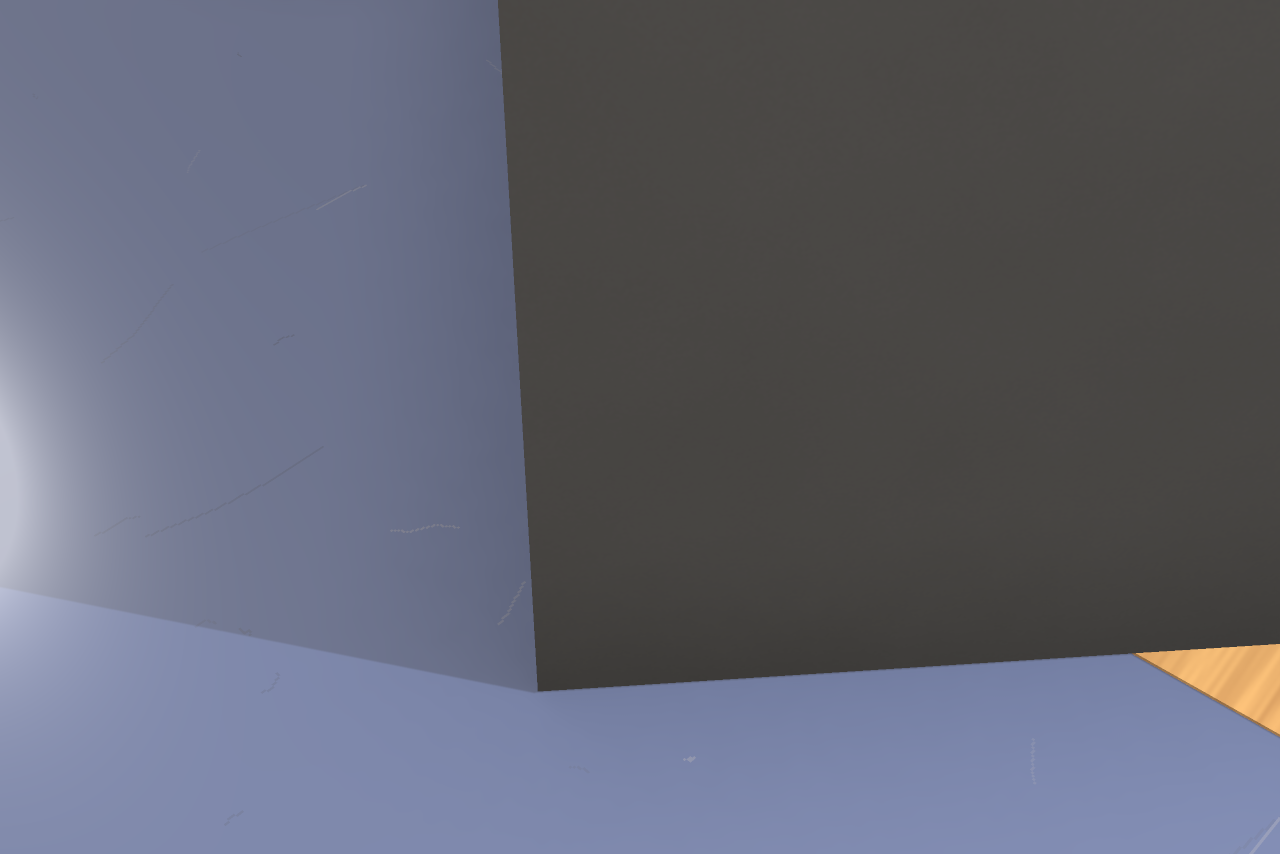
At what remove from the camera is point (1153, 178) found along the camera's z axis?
216 millimetres

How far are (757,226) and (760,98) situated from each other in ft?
0.064

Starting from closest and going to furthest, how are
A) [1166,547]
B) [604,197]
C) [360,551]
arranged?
[604,197], [1166,547], [360,551]

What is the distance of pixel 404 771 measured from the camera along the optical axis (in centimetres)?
27.3

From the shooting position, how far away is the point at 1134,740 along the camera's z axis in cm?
27.8

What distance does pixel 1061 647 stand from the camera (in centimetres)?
28.7

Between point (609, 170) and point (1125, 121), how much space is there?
0.211 feet

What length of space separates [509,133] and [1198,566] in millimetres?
141

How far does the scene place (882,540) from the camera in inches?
10.35

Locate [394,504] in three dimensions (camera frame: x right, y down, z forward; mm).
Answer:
(-46, 14, 314)

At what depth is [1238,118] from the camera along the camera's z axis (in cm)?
21.1

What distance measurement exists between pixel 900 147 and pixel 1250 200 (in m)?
0.049

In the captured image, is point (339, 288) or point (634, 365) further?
point (339, 288)

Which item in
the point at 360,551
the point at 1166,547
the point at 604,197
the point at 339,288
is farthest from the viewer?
the point at 339,288

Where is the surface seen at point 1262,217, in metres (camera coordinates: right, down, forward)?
(0.082, -0.028, 0.223)

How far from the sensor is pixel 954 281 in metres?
0.226

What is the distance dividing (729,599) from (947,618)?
0.038 meters

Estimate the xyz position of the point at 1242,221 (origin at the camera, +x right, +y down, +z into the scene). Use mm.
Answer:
(79, -27, 223)

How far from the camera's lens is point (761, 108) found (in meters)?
0.204

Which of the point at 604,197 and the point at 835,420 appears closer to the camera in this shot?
the point at 604,197

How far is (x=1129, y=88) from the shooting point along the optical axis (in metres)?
0.206

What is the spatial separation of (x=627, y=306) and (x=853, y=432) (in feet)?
0.138

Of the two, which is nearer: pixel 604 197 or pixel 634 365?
pixel 604 197
